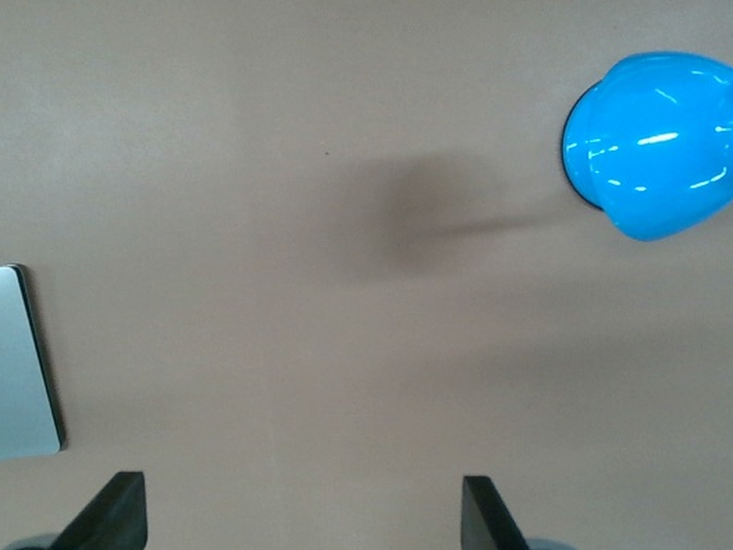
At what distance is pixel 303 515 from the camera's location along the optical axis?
610 millimetres

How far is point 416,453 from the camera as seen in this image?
60.7 centimetres

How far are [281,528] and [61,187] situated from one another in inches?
17.48

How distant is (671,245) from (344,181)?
0.36 m

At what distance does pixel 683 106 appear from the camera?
31.8cm

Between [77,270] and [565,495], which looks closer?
[77,270]

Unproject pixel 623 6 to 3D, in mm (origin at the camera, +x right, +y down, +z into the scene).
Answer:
(253, -265, 545)

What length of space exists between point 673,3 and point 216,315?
1.831 ft

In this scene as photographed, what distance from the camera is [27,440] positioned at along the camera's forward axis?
566mm

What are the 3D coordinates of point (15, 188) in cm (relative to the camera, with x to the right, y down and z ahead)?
(-35.6, -8.8, 53.0)

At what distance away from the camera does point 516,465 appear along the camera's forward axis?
61.8 cm

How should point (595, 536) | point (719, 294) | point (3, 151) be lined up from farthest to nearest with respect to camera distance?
point (595, 536), point (719, 294), point (3, 151)

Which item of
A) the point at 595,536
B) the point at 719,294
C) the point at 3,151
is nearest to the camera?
the point at 3,151

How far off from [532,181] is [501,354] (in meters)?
0.19

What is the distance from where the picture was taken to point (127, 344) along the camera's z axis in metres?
0.56

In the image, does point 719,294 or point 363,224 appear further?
point 719,294

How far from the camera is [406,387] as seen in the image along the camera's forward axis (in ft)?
1.95

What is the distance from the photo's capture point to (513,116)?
55.4 centimetres

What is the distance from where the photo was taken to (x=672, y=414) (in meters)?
0.62

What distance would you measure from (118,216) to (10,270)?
0.12 metres

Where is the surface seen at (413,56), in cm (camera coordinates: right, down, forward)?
(4.6, -21.5, 53.8)

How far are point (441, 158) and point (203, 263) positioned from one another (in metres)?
0.27
